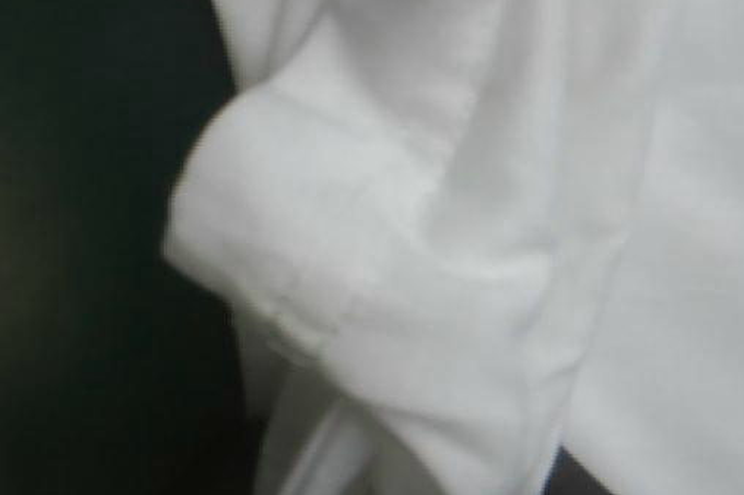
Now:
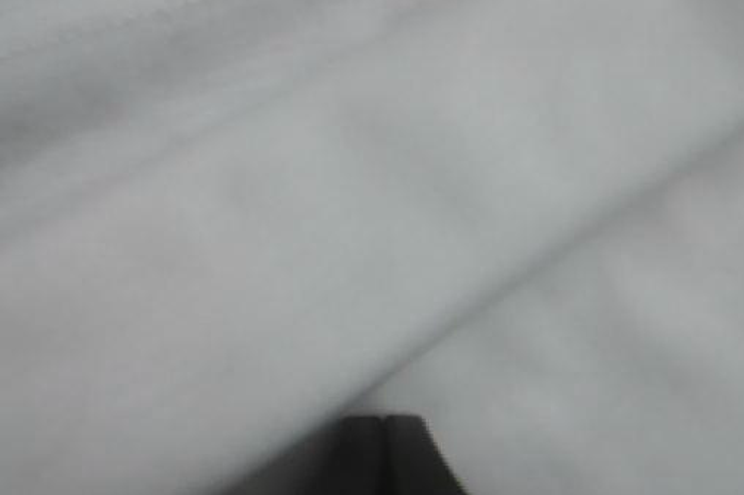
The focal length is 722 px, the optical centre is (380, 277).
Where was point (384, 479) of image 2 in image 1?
on the gripper
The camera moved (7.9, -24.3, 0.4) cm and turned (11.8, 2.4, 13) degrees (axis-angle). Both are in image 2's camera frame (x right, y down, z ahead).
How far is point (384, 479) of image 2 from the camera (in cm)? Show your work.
Match in image 1: it moves with the camera, so can't triangulate
Depth ≈ 10.0 cm
